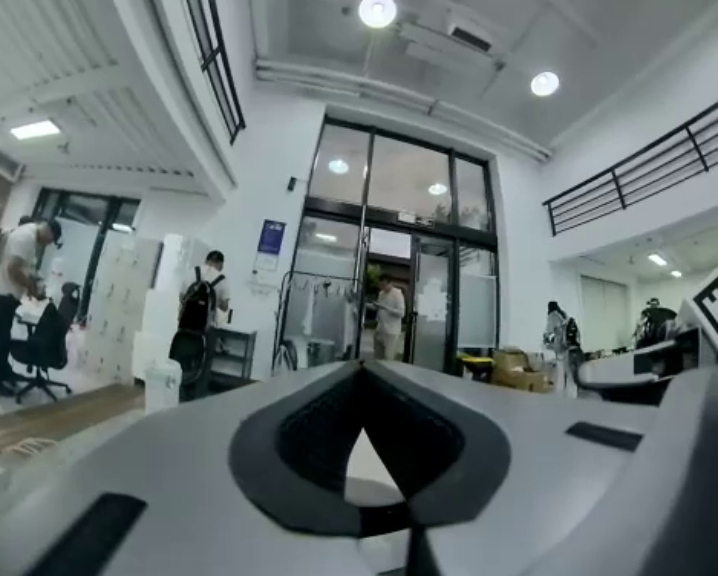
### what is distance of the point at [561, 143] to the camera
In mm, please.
2889 millimeters

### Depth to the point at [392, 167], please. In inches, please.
129.5 inches

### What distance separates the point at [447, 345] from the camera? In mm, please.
3196 millimeters

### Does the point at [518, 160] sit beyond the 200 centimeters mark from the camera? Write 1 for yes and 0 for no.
1

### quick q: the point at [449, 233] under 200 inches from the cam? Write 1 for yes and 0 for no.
1

